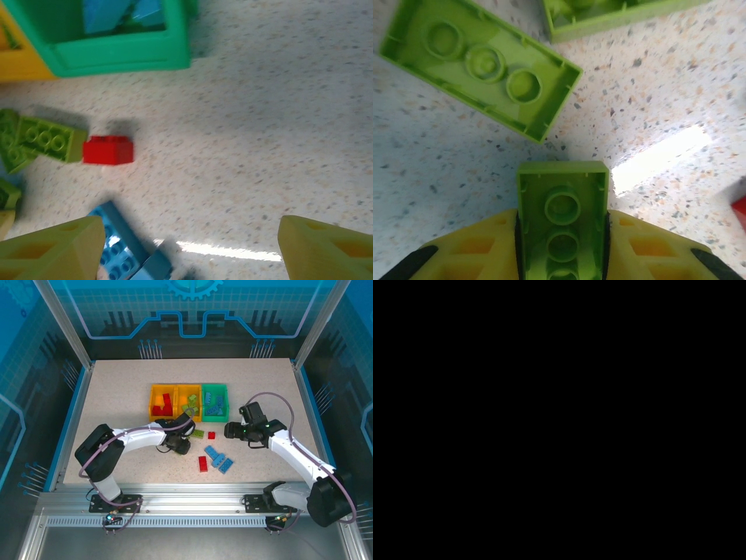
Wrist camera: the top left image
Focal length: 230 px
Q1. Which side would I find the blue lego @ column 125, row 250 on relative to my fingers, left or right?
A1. left

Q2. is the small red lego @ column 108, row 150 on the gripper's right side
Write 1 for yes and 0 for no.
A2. 0

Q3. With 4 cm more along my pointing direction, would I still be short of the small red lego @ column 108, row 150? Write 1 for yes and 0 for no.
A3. 1

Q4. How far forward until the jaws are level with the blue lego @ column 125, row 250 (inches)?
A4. Close to 2.5 in.

